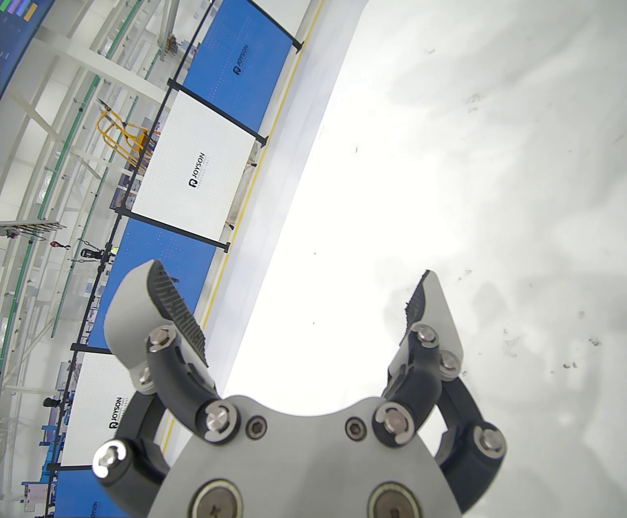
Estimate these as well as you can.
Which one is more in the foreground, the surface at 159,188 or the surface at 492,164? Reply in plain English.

When the surface at 159,188 and the surface at 492,164 are compared by distance to the camera, the closer is the surface at 492,164.

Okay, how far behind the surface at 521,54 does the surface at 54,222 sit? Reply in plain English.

Subtracting the depth of the surface at 521,54 from that of the surface at 54,222 gives 4155 mm.

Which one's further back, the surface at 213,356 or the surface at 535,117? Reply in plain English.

Of the surface at 213,356 and the surface at 535,117, the one sitting further away is the surface at 213,356.

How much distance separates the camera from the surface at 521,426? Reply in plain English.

The surface at 521,426 sits 145 mm from the camera.

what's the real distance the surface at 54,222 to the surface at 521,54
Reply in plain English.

The vector from the surface at 54,222 to the surface at 521,54 has a length of 6716 mm.

